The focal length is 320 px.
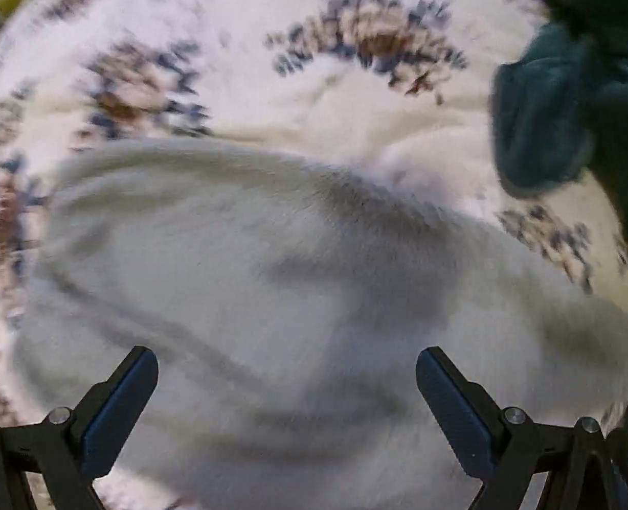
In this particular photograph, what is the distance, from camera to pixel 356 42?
23.3cm

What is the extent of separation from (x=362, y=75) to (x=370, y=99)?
1.01 inches

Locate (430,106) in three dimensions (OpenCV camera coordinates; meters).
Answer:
(0.103, -0.127, 0.233)

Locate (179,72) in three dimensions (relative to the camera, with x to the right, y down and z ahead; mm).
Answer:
(-117, -167, 226)

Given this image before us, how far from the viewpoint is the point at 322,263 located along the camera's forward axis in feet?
0.73

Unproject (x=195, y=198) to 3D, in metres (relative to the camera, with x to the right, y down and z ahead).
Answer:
(-0.089, -0.044, 0.220)

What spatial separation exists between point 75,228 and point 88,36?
25.2 centimetres

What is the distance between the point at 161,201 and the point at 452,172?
0.24 meters

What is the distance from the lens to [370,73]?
23.1cm

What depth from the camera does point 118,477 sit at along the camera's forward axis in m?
0.20

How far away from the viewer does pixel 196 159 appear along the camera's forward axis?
21.9 centimetres

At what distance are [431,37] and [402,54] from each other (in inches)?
1.90

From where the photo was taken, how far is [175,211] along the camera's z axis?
8.62 inches

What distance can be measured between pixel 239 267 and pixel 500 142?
10.13 inches

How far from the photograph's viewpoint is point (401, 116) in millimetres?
231

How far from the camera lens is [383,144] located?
0.756ft

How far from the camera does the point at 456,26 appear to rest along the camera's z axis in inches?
9.32

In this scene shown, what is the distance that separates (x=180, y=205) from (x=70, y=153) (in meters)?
0.14
